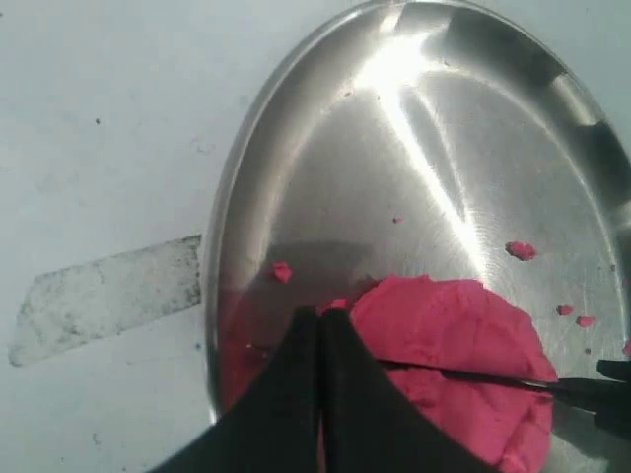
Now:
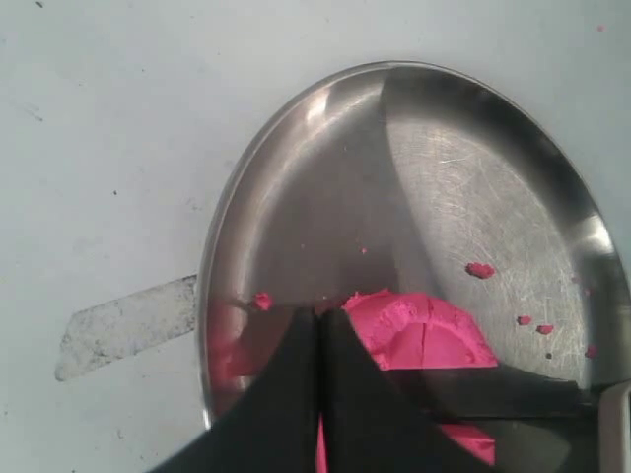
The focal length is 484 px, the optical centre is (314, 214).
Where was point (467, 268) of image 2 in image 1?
[508, 247]
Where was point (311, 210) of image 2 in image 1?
[340, 166]
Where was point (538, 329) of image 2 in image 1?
[578, 321]
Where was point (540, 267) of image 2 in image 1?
[581, 252]
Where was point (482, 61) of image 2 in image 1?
[525, 16]
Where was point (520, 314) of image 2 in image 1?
[560, 303]
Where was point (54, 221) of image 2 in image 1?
[15, 151]
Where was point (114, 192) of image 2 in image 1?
[97, 120]
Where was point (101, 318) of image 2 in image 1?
[74, 285]
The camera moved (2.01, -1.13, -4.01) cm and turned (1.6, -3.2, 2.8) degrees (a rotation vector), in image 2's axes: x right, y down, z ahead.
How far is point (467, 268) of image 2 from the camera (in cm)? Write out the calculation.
Match in image 1: (508, 247)
Lens distortion: small
With the camera's turn undone = (508, 247) rotated by (-1.6, 3.2, -2.8) degrees = (542, 251)
Disparity in x = 542 − 467 = 75 px
Pixels from centre = 542 − 314 = 228 px
Depth = (focal length × move right − pixels from centre × move ahead) / disparity = (484 × 2.01 − 228 × (-4.01)) / 75 = (972.84 − (-914.28)) / 75 = 1887.12 / 75 = 25.2 cm
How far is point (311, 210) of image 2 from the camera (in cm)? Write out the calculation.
Match in image 1: (340, 166)
Lens distortion: small
With the camera's turn undone = (340, 166) rotated by (-1.6, 3.2, -2.8) degrees = (365, 178)
Disparity in x = 365 − 311 = 54 px
Pixels from centre = 365 − 314 = 51 px
Depth = (focal length × move right − pixels from centre × move ahead) / disparity = (484 × 2.01 − 51 × (-4.01)) / 54 = (972.84 − (-204.51)) / 54 = 1177.35 / 54 = 21.8 cm
